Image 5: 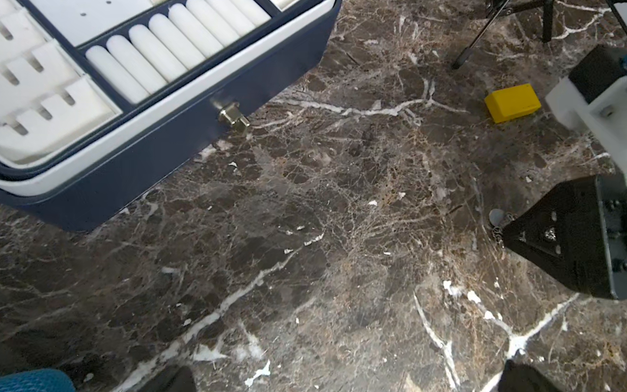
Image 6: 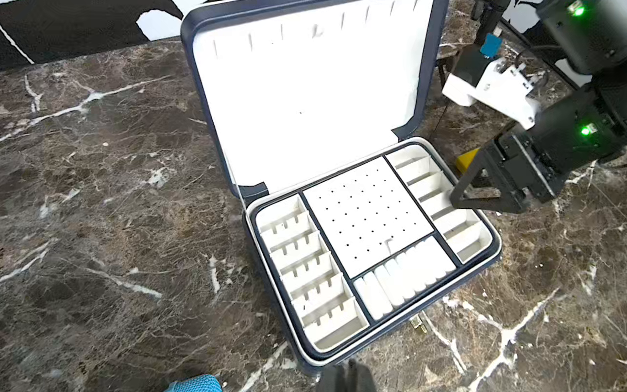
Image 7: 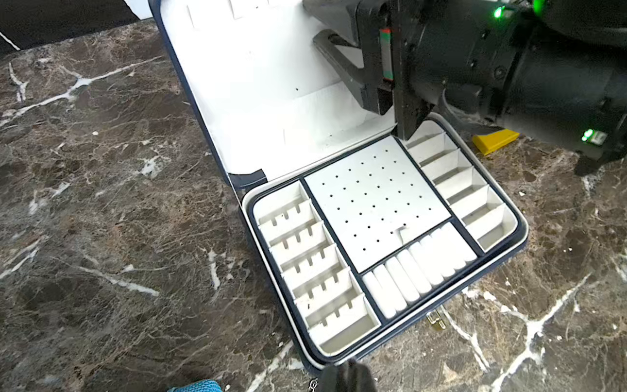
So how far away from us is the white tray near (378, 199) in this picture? Approx. 0.305 m
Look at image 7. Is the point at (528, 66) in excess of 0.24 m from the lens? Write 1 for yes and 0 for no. 0
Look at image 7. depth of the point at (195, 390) Approx. 0.265 m
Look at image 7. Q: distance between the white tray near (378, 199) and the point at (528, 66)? Approx. 0.181 m
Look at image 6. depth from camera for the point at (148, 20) Approx. 0.552 m
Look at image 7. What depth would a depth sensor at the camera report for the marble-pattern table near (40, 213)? Approx. 0.375 m
